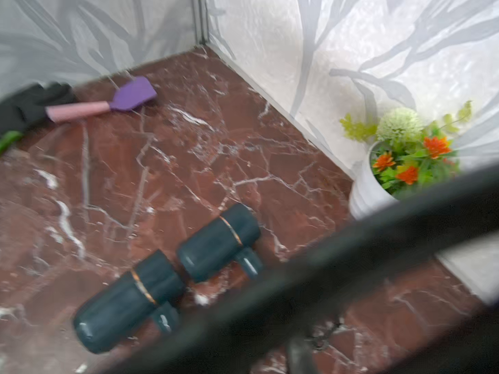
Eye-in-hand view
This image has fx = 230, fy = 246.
Q: How far must the end effector move forward until its tips are level with the flower pot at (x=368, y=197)? Report lengths in mm. Leave out the unit.
A: 277
Q: What left-right shift would put the TCP in line with the flower pot? Report lengths in mm.
A: 163 to the right
